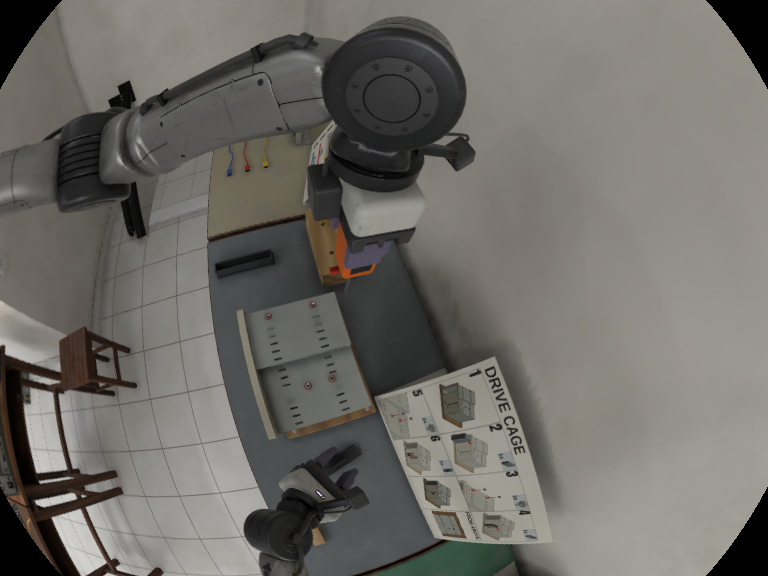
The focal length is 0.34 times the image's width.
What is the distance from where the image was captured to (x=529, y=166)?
291 mm

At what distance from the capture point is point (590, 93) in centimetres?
16.6

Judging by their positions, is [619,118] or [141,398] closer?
[619,118]

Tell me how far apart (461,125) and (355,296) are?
0.454m

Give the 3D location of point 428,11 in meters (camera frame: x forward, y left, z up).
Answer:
(0.307, -0.090, 0.561)

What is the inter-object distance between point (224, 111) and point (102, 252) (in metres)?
2.272

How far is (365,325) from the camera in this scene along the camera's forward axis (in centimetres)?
62.1

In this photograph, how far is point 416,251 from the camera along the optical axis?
2.181 ft

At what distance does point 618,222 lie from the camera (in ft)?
0.646

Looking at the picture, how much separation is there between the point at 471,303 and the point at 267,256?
0.507 meters

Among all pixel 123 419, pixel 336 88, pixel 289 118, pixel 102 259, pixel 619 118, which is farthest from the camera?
pixel 102 259

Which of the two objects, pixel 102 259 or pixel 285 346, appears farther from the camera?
pixel 102 259

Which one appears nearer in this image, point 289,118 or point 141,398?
point 289,118

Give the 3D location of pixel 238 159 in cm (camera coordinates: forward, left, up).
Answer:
(74.7, 51.7, 45.6)

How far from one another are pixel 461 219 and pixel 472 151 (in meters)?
0.263

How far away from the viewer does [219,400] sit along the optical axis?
1.124m

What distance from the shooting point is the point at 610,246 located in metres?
0.214

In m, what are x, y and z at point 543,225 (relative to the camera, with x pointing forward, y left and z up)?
(0.301, -0.216, 0.085)

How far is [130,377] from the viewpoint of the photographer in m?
0.988

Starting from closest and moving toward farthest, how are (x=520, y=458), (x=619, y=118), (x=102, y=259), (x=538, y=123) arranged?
(x=619, y=118), (x=538, y=123), (x=520, y=458), (x=102, y=259)

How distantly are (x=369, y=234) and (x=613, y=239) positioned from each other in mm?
269

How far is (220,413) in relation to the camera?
1.097m

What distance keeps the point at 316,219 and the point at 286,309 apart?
0.263 m
